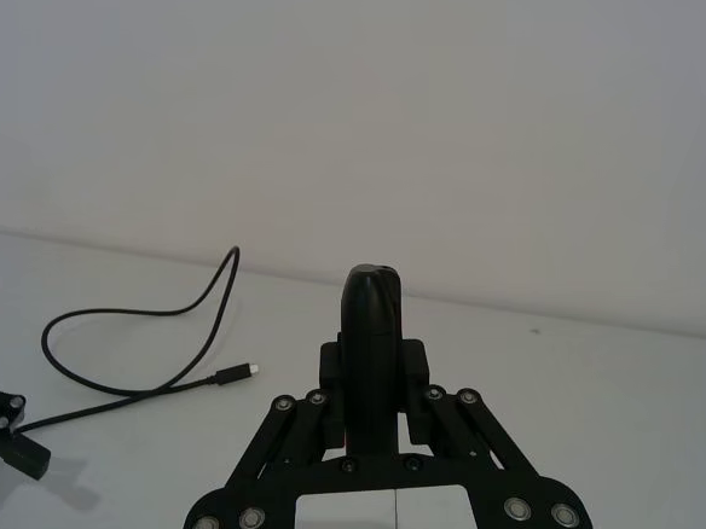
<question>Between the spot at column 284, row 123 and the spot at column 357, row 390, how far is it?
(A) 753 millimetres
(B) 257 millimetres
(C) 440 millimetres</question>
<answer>(C)</answer>
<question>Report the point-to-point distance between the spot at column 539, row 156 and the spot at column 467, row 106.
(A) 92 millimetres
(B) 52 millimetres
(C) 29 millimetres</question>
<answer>(A)</answer>
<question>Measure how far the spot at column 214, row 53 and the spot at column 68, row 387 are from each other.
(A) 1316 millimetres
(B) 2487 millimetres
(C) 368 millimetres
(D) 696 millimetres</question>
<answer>(C)</answer>
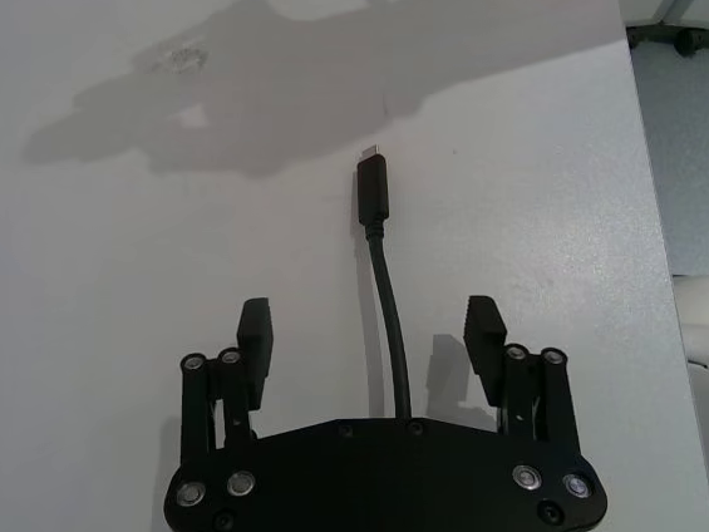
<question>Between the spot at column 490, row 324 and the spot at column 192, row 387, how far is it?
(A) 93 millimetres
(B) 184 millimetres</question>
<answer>(A)</answer>
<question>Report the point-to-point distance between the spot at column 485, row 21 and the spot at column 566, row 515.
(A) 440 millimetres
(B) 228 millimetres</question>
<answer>(B)</answer>
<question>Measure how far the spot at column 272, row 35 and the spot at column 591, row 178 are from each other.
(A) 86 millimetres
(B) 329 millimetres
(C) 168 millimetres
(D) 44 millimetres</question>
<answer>(C)</answer>
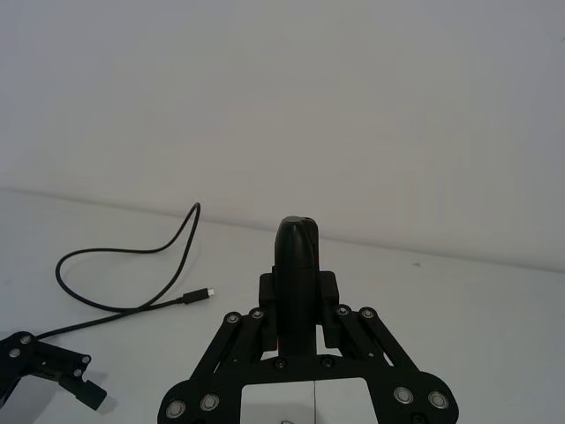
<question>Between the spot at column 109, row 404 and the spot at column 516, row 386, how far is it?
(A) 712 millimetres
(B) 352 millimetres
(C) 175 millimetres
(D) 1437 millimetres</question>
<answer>(B)</answer>
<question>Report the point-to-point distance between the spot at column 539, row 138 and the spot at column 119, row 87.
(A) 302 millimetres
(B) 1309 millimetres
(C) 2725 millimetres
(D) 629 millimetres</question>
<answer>(D)</answer>
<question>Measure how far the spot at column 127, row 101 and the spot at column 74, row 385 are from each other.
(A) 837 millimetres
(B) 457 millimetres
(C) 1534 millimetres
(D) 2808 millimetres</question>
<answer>(B)</answer>
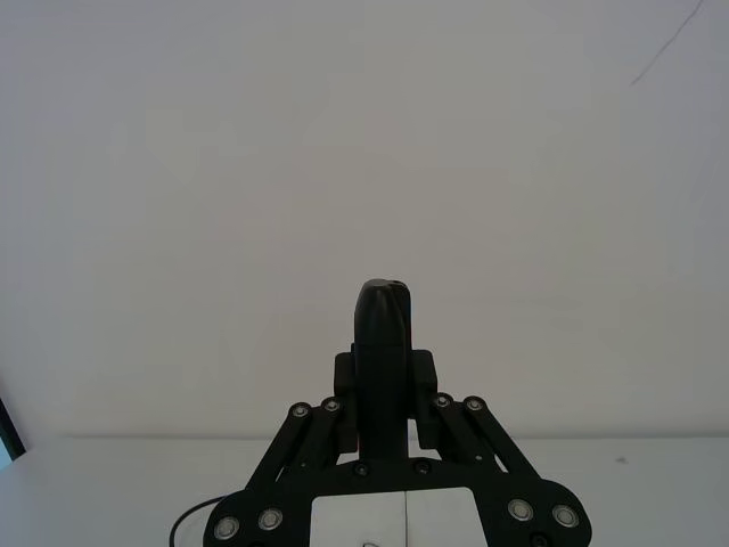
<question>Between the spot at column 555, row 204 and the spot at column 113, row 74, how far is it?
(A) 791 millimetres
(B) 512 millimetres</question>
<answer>(B)</answer>
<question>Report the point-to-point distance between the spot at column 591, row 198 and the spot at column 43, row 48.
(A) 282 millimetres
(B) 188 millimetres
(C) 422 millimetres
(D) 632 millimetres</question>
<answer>(D)</answer>
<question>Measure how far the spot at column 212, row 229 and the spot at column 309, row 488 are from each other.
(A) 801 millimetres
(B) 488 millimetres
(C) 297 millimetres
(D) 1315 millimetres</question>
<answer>(B)</answer>
